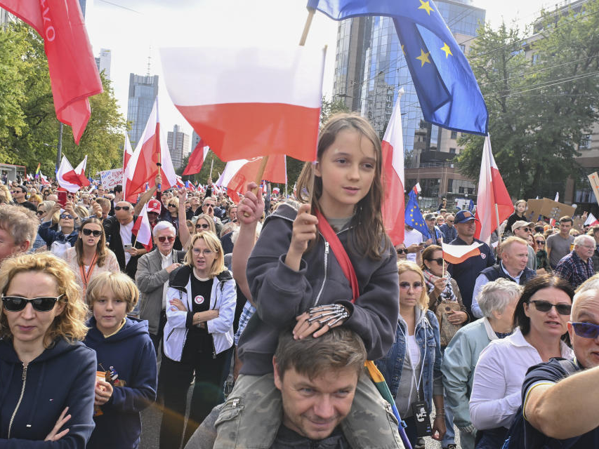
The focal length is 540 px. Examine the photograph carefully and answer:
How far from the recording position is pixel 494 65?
124ft

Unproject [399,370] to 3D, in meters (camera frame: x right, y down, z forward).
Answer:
(0.73, 1.08, 3.94)

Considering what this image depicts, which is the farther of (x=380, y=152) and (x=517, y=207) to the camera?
(x=517, y=207)

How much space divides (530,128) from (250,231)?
3849 centimetres

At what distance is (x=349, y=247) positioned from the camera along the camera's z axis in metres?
2.04

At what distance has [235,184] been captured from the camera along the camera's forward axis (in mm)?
6617

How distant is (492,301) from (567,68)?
119 ft

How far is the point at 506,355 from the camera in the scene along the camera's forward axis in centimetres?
322

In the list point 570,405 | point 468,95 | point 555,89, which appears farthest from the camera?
point 555,89

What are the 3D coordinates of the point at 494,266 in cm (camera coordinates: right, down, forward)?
(241, 52, 661)

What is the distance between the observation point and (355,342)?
182 cm

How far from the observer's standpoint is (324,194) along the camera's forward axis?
2134 mm

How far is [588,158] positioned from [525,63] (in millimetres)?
16444

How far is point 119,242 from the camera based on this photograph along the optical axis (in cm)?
823

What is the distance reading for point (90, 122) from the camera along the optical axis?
44.6 metres

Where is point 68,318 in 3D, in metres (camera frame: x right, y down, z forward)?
(-1.13, 0.46, 2.63)

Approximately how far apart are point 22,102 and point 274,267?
40652mm

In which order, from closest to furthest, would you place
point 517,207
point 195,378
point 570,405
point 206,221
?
point 570,405 → point 195,378 → point 206,221 → point 517,207

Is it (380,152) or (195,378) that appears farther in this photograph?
(195,378)

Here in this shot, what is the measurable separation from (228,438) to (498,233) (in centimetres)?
756

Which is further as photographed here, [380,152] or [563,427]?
[380,152]

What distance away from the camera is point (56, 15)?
12.8 ft

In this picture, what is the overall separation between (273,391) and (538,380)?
97 cm
